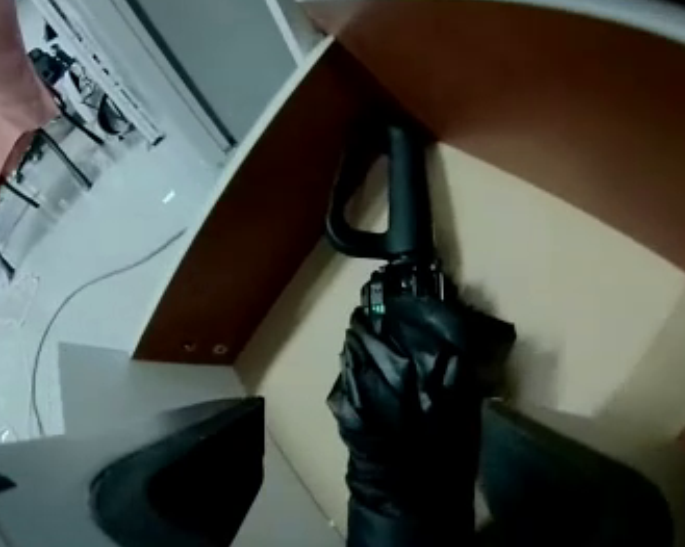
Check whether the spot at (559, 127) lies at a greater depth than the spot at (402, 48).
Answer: No
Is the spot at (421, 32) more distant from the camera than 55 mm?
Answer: Yes
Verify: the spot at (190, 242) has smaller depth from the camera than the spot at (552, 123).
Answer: No
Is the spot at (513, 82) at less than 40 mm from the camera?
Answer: No
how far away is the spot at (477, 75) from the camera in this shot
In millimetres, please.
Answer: 111 mm
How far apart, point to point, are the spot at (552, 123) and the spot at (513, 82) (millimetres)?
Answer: 25 mm
